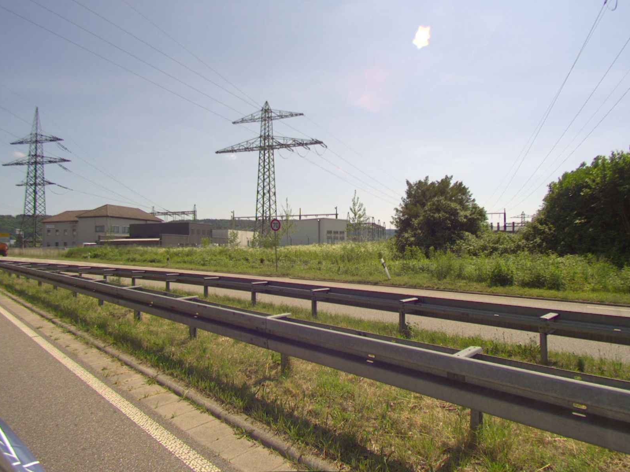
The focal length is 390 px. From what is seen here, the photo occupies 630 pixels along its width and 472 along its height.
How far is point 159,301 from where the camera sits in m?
9.54

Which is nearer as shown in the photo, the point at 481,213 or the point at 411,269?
the point at 411,269

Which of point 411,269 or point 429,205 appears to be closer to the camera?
point 411,269

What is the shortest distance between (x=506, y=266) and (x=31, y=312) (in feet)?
51.5

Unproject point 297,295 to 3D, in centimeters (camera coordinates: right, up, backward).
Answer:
(-37, -124, -842)

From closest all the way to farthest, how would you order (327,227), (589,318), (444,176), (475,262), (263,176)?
(589,318) → (475,262) → (444,176) → (327,227) → (263,176)

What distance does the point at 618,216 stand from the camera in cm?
1984

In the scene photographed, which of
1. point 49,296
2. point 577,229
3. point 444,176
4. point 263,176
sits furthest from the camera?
point 263,176

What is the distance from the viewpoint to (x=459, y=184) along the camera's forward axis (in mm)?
31414

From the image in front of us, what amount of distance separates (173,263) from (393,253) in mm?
20987

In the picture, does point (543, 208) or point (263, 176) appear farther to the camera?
point (263, 176)

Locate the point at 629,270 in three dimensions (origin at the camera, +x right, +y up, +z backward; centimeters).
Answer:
(1160, -121, -1463)

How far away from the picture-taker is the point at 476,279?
1619 cm

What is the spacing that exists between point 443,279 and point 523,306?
600 centimetres

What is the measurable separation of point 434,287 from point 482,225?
13.4 m

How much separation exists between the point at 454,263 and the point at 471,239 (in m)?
8.11

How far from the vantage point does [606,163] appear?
20531mm

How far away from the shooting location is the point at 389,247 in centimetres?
2845

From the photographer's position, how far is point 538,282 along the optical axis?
14.5 metres

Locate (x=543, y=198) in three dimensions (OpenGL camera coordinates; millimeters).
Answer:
(14629, 2329, -25351)

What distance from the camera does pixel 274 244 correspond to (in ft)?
118

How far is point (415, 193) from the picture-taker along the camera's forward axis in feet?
97.7

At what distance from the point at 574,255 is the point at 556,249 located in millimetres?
2012
